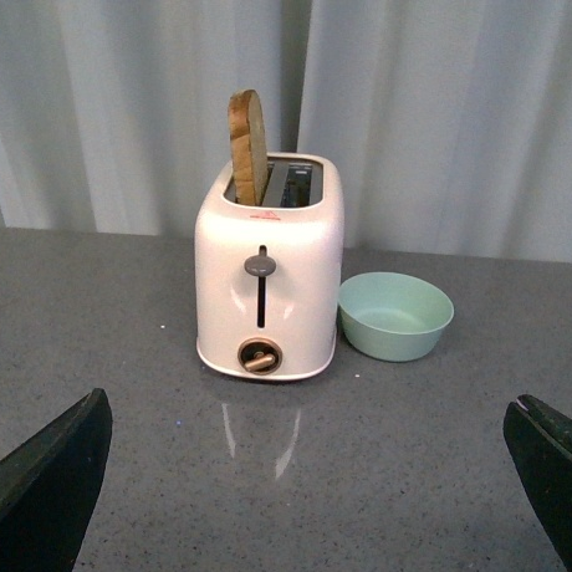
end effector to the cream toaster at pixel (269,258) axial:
26.4 cm
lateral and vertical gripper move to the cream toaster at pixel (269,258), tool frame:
0.1 cm to the left; 8.7 cm down
